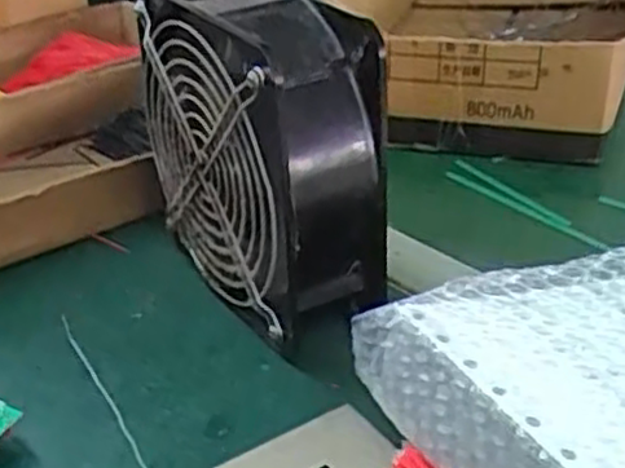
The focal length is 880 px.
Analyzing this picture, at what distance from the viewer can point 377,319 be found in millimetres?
324

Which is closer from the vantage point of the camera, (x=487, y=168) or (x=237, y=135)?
(x=237, y=135)

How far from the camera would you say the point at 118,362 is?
0.41m

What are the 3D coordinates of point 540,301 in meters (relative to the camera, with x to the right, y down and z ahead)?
(0.084, 0.025, 0.334)

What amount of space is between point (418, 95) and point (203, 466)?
334 mm

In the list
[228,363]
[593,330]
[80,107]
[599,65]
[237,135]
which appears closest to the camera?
[593,330]

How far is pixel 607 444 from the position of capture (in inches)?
10.11

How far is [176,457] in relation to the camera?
0.35m

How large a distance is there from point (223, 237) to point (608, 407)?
0.679ft

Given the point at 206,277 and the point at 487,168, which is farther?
the point at 487,168

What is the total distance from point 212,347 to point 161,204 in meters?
0.11

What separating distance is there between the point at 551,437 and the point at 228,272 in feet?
0.68

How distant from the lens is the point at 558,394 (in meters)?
0.28

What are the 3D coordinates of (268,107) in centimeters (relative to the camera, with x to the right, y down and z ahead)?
(-1.7, -4.9, 34.3)

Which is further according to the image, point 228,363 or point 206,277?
point 206,277

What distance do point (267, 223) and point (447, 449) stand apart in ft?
0.43

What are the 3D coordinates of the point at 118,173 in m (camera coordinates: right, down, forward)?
(-0.110, -0.034, 0.494)

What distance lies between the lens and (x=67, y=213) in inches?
19.18

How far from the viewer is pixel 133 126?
62.8 cm

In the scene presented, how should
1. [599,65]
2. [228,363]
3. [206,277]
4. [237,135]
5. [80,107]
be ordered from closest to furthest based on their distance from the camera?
[237,135], [228,363], [206,277], [599,65], [80,107]

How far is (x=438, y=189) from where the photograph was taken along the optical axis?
0.58m

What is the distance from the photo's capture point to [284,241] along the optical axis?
37.9 centimetres

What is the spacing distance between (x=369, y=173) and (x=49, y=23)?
1.687ft
